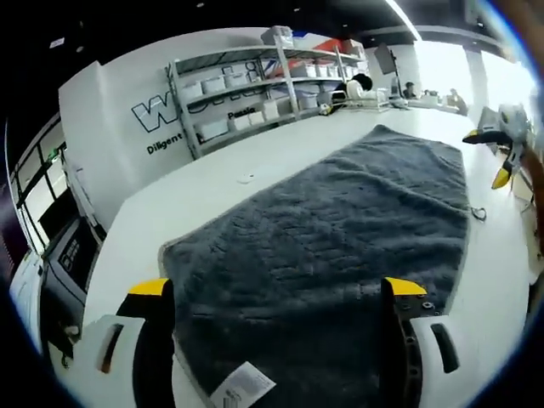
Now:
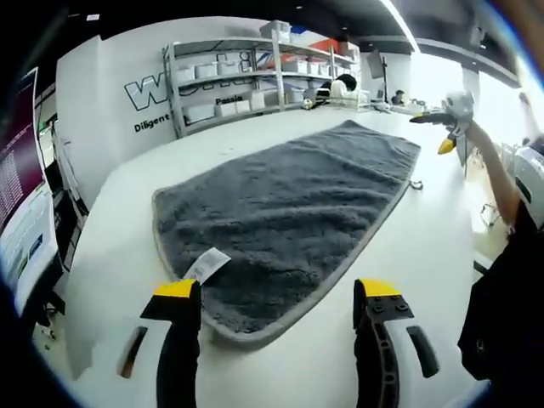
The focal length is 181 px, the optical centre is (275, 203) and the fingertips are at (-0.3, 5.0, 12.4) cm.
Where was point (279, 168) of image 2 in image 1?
[319, 207]
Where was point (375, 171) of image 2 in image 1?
[436, 200]
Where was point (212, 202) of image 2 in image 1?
[235, 274]
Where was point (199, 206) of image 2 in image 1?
[219, 280]
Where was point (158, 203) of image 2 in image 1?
[167, 266]
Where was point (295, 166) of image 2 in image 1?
[339, 201]
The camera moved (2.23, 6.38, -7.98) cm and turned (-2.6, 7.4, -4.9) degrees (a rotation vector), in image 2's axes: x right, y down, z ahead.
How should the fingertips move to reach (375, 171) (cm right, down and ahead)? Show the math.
Match in image 1: (436, 200)
Lens distortion: too large to triangulate
Depth ~ 28.7 cm
Right of the camera ~ 18.0 cm
Down from the camera ~ -5.8 cm
From the fingertips = (right, down, depth) - fingertips = (18.0, -5.8, 28.7) - (-0.3, 5.0, 12.4) = (18.3, -10.8, 16.3) cm
Would the fingertips close on that exact spot? no
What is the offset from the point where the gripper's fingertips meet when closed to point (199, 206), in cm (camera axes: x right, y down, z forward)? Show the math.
Match in image 1: (219, 280)
Lens distortion: too large to triangulate
Depth ~ 24.7 cm
Right of the camera ~ -11.1 cm
Down from the camera ~ 0.6 cm
From the fingertips = (right, down, depth) - fingertips = (-11.1, 0.6, 24.7) - (-0.3, 5.0, 12.4) = (-10.8, -4.4, 12.3) cm
Would the fingertips close on that exact spot? no
